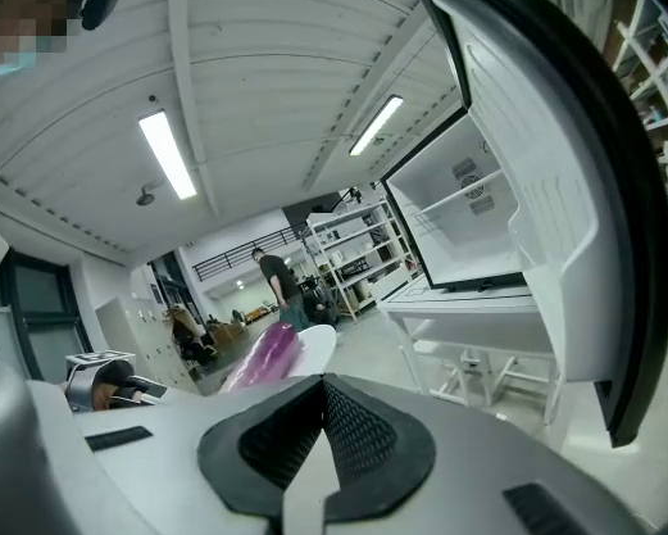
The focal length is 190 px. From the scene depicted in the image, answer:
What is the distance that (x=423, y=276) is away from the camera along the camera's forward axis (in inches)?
39.47

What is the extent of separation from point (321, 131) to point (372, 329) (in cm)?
292.9

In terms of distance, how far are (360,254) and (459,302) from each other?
3247 mm

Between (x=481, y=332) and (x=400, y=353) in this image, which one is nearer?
(x=481, y=332)

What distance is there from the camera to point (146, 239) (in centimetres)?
241.5

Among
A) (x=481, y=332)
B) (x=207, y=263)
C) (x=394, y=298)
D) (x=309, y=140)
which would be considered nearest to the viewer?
(x=481, y=332)

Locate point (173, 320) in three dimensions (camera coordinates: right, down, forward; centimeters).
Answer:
(-295.0, 93.5, 283.4)

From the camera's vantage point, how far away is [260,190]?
328.8 cm

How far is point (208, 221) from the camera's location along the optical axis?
3052 millimetres

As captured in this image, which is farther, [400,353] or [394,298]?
[400,353]

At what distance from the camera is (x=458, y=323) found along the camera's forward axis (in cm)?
72.4

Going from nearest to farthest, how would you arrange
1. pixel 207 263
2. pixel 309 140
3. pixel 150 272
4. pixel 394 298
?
pixel 394 298 < pixel 309 140 < pixel 150 272 < pixel 207 263

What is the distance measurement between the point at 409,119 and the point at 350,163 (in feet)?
4.710

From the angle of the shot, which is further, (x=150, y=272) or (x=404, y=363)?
(x=150, y=272)

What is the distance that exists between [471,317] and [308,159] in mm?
3360

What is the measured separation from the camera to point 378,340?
7.243 ft

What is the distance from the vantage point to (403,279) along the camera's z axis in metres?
1.249

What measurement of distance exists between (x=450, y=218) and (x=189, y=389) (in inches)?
130.16

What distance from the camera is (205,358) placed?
2.963m

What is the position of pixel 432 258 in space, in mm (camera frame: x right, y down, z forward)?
(364, -36, 675)

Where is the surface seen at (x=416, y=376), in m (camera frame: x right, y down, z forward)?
(0.434, 0.562, 0.880)

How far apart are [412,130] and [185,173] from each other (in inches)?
155.99

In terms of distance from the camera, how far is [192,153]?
5.323ft
